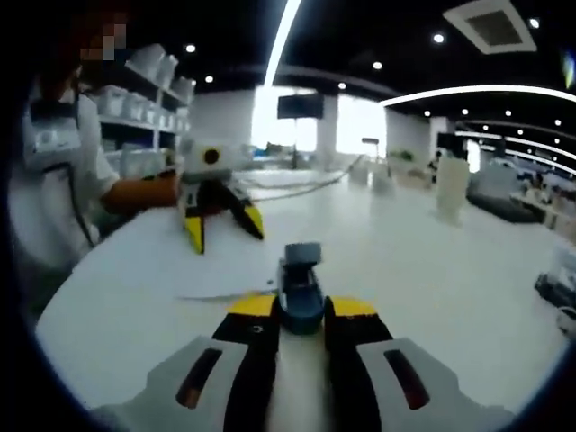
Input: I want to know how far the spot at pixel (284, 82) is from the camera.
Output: approximately 3975 mm
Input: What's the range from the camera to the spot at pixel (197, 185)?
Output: approximately 259 mm
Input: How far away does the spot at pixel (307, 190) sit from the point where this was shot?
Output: approximately 535 mm
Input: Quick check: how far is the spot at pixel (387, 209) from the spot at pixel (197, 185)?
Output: approximately 369 mm
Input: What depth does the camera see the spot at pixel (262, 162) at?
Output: approximately 2679 mm
